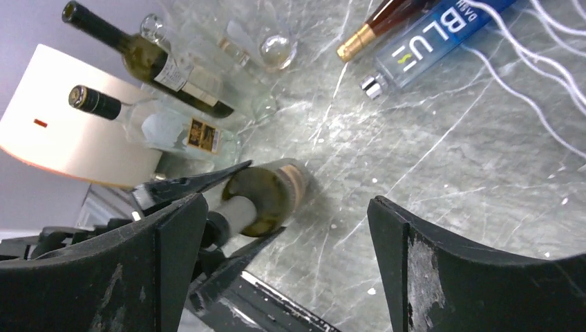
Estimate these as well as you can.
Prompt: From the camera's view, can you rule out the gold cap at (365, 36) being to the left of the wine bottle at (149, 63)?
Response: yes

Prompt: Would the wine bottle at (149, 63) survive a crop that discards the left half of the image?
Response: no

